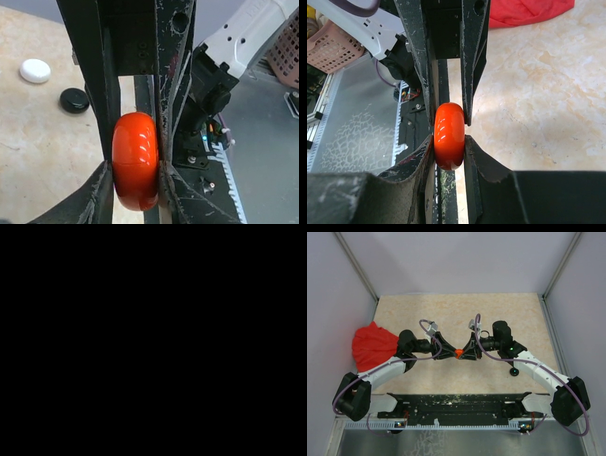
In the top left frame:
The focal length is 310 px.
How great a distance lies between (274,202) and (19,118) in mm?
436

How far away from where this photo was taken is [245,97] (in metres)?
0.743

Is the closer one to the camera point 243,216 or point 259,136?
point 243,216

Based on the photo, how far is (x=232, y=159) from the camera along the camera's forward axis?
562mm

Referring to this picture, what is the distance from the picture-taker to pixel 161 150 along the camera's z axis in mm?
155

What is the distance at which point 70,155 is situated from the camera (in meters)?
0.432

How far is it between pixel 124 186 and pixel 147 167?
0.52 inches

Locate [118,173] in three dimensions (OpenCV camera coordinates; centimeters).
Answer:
(-1.4, 2.7, 13.4)

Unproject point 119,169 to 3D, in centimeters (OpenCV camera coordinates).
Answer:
(-1.3, 2.5, 13.4)

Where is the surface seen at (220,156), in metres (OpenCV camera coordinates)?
(0.126, 0.080, 0.555)

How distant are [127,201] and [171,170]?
0.025 meters

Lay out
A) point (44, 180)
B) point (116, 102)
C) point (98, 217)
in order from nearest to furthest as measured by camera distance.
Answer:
point (98, 217), point (116, 102), point (44, 180)

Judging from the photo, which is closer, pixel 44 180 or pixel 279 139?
pixel 44 180

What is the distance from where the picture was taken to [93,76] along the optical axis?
6.02 inches

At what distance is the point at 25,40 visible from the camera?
57.6 cm

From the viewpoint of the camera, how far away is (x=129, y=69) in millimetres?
204

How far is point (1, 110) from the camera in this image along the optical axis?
441 mm

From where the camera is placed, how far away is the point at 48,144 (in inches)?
16.97

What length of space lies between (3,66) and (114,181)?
44.5cm

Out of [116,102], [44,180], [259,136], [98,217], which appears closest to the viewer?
[98,217]

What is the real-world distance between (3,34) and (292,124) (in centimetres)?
65.5

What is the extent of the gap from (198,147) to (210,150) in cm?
2.9

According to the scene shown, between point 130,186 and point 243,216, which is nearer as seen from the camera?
point 130,186
